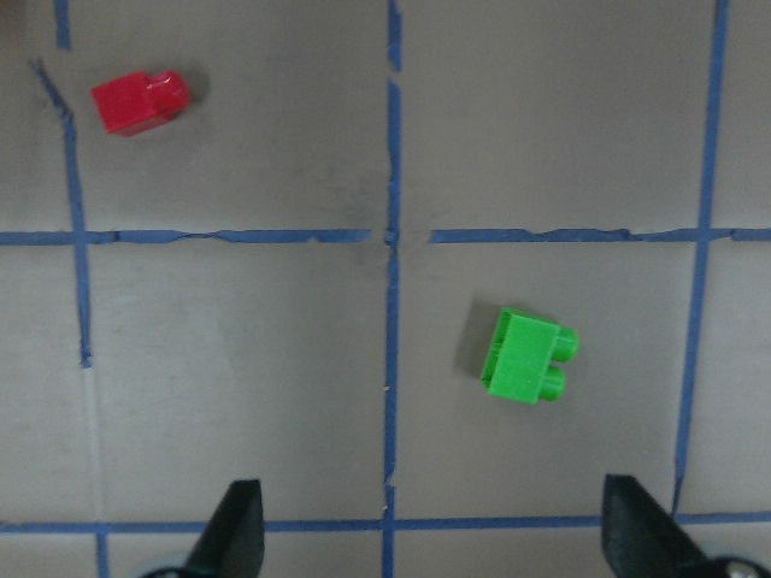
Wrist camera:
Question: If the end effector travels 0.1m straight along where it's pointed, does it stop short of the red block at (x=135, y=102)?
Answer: Yep

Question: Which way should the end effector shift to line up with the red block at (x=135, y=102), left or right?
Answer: Left

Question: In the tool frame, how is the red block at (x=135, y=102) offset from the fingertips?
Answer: Left 0.184m, up 0.159m, forward 0.238m

